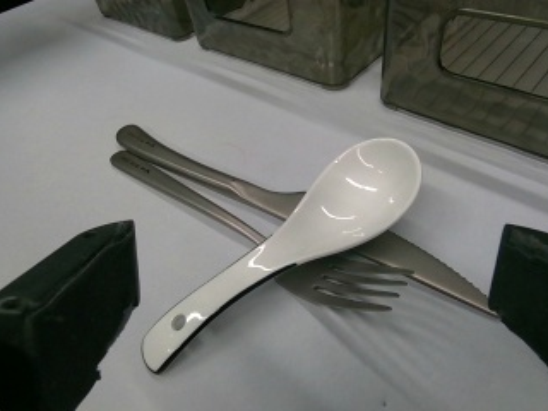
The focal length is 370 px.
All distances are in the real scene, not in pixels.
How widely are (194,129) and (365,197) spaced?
0.432ft

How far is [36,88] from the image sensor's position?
318 millimetres

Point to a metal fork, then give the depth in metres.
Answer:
(358, 286), 0.147 metres

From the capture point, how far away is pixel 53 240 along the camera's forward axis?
19.4 cm

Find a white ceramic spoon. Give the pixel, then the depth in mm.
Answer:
(358,194), 156 mm

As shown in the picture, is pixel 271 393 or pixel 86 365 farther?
pixel 271 393

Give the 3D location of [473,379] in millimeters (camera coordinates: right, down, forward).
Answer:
(65, 56, 119)

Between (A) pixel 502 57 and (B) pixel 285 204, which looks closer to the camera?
(B) pixel 285 204

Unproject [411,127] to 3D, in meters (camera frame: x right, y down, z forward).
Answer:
(0.077, -0.043, 0.206)

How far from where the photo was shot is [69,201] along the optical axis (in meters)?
0.21

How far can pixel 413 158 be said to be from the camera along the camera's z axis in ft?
0.49

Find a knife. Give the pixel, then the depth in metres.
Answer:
[427,264], 0.147 metres

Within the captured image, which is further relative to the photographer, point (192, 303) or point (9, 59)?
point (9, 59)

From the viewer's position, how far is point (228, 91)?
262mm

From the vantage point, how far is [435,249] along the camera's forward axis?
15.4 cm

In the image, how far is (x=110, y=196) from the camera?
0.21m

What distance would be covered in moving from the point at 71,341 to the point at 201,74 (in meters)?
0.25

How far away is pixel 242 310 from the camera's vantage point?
150mm

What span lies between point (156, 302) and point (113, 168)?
0.10m
